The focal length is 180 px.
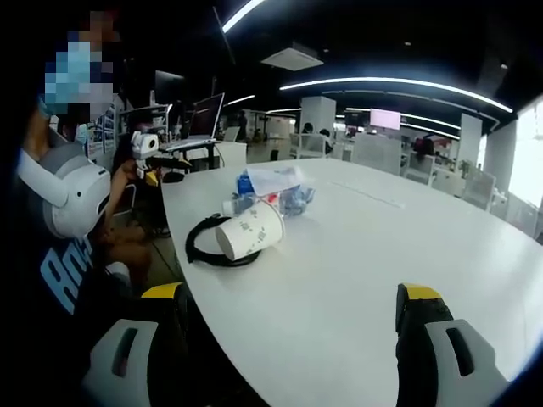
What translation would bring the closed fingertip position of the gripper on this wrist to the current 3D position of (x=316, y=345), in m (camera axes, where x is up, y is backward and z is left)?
(-0.086, -0.016, -0.018)

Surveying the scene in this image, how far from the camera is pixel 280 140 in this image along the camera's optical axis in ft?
16.805

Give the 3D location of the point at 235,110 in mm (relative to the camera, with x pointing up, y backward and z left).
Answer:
(3067, -4993, 1673)

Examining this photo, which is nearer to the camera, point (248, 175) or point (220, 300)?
point (220, 300)

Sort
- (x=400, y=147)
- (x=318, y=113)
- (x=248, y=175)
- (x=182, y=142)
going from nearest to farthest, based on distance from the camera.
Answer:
(x=248, y=175) → (x=182, y=142) → (x=400, y=147) → (x=318, y=113)

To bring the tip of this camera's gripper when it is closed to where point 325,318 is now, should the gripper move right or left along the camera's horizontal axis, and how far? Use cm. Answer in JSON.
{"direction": "right", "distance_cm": 3.1}

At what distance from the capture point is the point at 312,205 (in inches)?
18.50

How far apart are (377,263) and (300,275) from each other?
0.135m

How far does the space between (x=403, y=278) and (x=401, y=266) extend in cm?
3.1

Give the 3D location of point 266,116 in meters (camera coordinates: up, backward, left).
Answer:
(2.801, -5.078, 0.657)

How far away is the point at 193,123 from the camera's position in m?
0.913

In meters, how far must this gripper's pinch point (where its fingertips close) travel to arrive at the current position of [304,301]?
0.094

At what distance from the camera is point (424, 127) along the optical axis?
12.176 feet

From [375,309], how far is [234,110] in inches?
237.85

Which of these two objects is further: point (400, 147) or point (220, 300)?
point (400, 147)

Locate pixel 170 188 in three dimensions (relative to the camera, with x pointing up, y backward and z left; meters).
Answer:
(0.065, -0.541, 0.414)

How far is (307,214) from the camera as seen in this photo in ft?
1.375

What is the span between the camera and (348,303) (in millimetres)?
196

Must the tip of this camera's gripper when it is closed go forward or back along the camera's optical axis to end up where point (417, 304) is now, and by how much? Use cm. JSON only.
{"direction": "back", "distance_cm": 6.0}

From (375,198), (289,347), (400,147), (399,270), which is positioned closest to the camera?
(289,347)

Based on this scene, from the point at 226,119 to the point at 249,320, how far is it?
19.335ft

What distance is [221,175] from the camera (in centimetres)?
69.5

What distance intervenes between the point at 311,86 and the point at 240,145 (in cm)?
377.2

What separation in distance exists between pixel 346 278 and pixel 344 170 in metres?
0.821

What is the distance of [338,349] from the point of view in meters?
0.137

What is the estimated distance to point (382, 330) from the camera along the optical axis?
0.498ft

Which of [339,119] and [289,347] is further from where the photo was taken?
[339,119]
